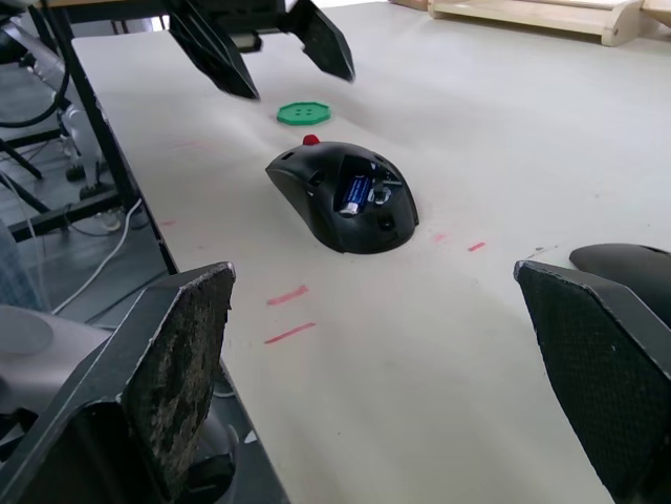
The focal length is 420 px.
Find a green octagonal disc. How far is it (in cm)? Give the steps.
Location: (302, 112)
Endpoints: (277, 113), (330, 113)
Apparent span = 330 − 277 = 53 px
Physical span ≈ 5.0 cm
Distance = focal length × physical span / apparent span = 420 × 5.0 / 53 = 39.6 cm
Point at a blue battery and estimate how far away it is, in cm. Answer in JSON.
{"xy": [356, 192], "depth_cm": 22.6}
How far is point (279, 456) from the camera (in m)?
0.142
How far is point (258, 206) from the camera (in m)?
0.272
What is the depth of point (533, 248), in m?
0.227
